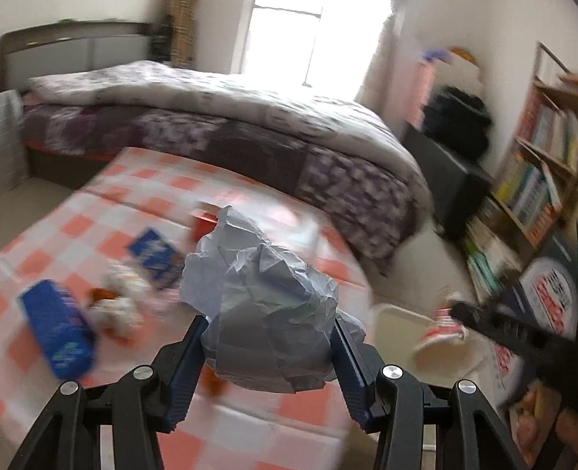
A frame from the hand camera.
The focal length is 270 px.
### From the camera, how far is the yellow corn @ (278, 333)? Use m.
Not in view

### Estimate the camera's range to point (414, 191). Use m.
0.650

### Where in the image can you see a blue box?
(58, 331)

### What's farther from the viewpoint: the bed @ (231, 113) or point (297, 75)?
point (297, 75)

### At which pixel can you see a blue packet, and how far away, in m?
(155, 255), 0.331 metres

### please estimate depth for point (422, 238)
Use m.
1.159

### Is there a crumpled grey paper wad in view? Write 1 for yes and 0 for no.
1

